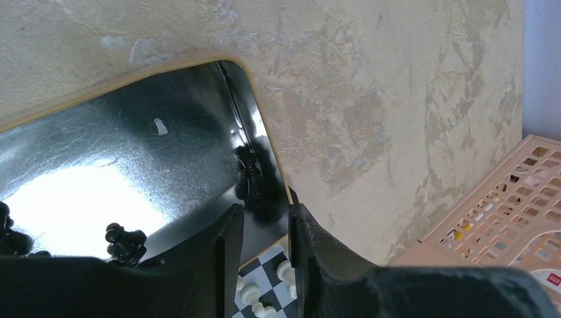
how far pixel 124,24 from pixel 57,234
Measure in cm. Digits only.
12.0

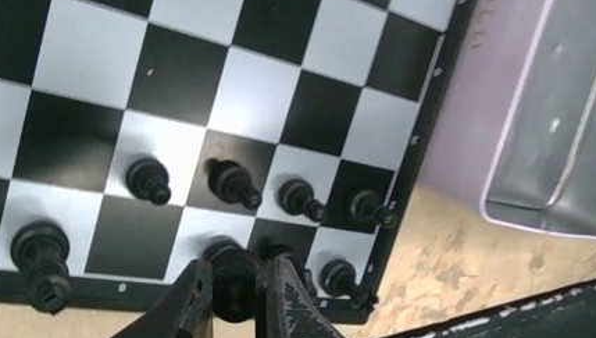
how far pixel 310,167 from pixel 31,25
Measure in cm. Digits only.
12.0

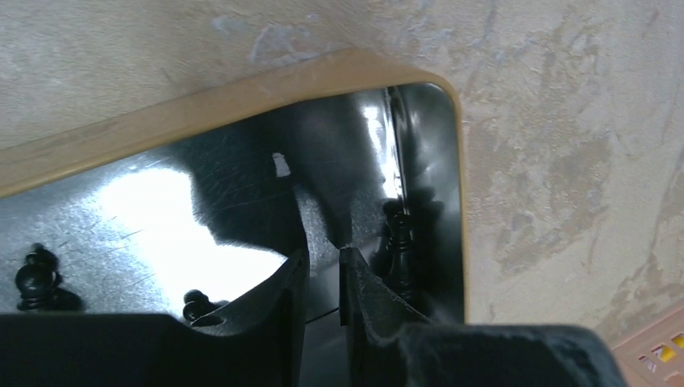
how far pixel 319,280 from pixel 521,82
Measure in cm. Digits only.
12.5

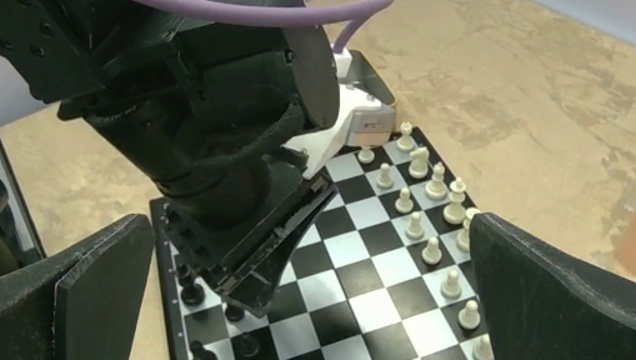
how far pixel 268,53 from pixel 306,53
Measure in cm. Digits only.
1.7

